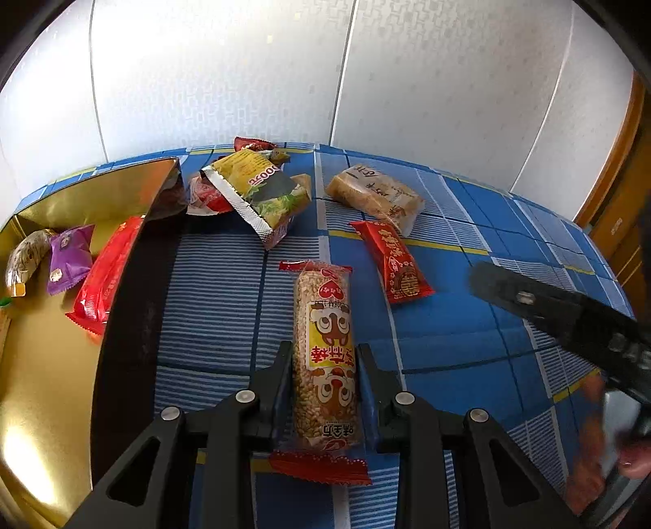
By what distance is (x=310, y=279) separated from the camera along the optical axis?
12.5 centimetres

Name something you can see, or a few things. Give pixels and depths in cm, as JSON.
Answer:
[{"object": "blue cloth", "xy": [448, 326], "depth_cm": 15.3}, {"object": "rice bar", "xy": [326, 350], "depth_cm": 10.3}, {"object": "yellow-green foil pouch", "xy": [261, 191], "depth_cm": 17.5}]

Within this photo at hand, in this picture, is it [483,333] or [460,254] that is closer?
[483,333]

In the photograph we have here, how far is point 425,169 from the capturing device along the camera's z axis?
31.3cm

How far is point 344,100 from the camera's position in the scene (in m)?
0.279

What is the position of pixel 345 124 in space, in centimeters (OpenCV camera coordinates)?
(3.2, -23.1, 31.0)

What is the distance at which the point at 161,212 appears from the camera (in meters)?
0.129

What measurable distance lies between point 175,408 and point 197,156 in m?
0.303

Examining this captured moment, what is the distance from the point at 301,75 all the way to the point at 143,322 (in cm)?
33.4

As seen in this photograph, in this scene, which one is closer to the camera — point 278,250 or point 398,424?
point 398,424

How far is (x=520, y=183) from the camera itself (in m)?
0.383

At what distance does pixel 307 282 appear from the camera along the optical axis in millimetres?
125

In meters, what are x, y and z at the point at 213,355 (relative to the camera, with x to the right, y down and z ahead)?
(-0.058, 0.038, 0.121)

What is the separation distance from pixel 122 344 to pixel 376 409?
10.2 cm

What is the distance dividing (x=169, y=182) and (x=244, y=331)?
114 mm

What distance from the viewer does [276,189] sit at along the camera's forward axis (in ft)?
0.571

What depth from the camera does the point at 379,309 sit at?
0.505 feet

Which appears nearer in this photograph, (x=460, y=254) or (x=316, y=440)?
(x=316, y=440)
